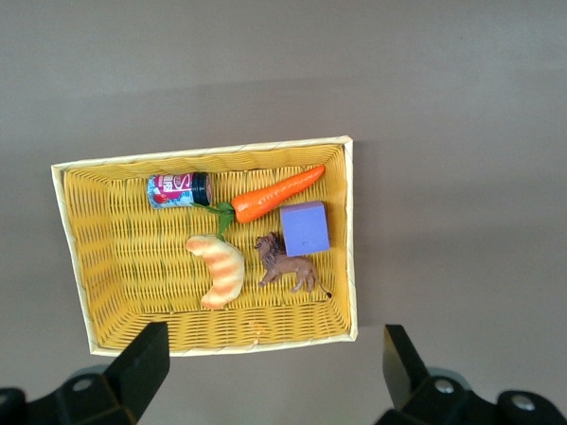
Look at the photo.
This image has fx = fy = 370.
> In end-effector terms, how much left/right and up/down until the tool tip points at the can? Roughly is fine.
Left: 0.17 m; up: 0.03 m.
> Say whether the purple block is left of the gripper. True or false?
False.
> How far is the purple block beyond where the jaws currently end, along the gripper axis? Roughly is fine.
0.33 m.
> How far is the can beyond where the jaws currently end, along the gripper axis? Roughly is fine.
0.34 m.
